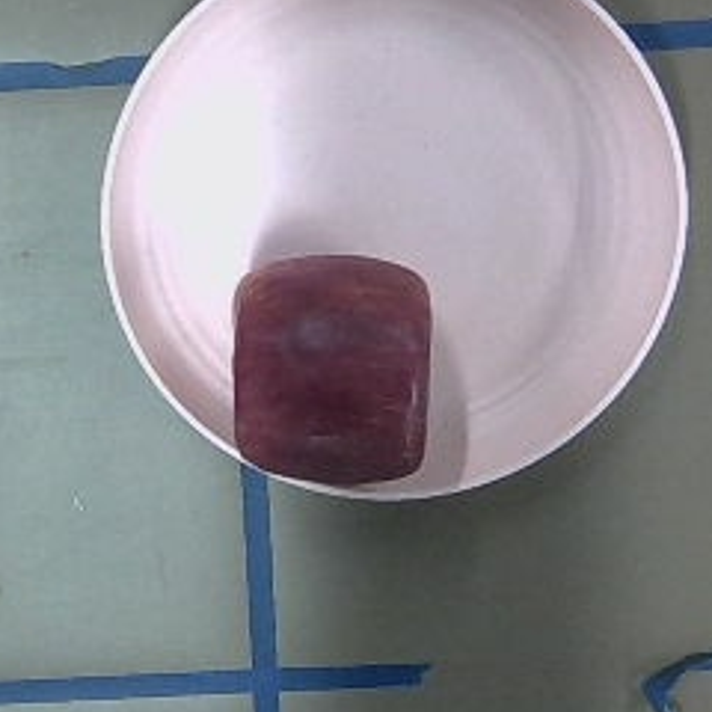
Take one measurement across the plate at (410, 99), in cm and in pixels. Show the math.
True span ≈ 19.6 cm
Edge pixels: (192, 11), (595, 414)
Span in pixels = √((595 − 192)² + (414 − 11)²) = 570 px
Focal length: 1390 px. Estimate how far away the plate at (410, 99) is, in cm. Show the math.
Depth = focal length × true span / span in pixels = 1390 × 19.6 / 570 = 47.8 cm
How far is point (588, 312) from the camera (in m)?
0.489
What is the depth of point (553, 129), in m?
0.479
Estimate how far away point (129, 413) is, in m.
0.512
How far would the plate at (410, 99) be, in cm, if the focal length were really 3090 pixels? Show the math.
Depth = focal length × true span / span in pixels = 3090 × 19.6 / 570 = 106.3 cm
